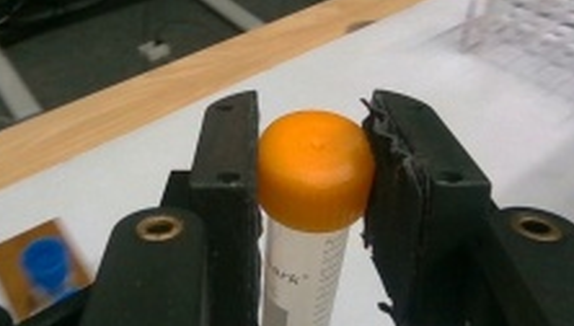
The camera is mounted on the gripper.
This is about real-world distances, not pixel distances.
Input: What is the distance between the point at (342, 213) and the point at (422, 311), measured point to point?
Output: ~1.9cm
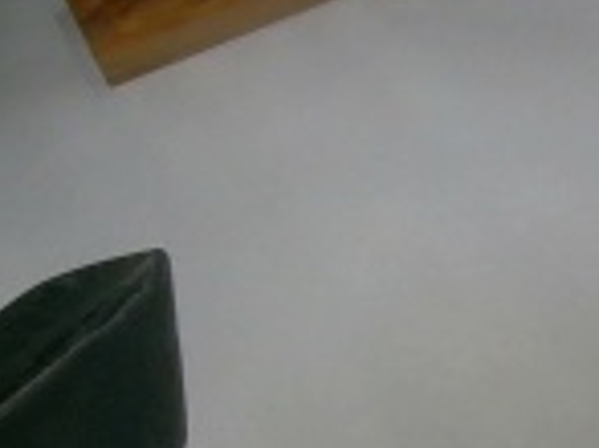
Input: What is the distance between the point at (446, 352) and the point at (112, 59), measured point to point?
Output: ~18.5cm
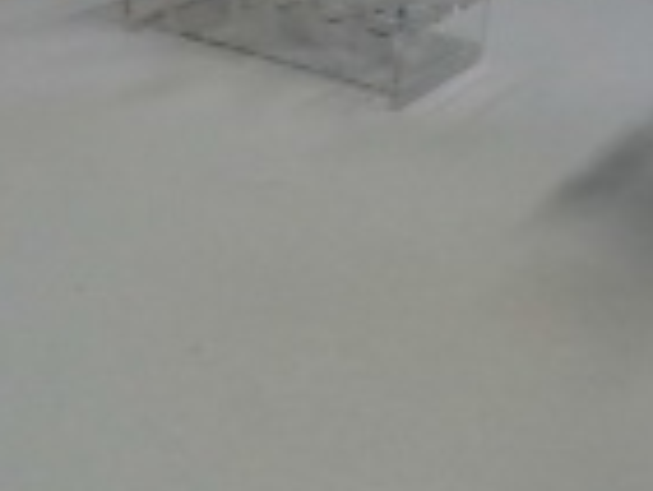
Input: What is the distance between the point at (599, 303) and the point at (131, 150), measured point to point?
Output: ~18.2cm
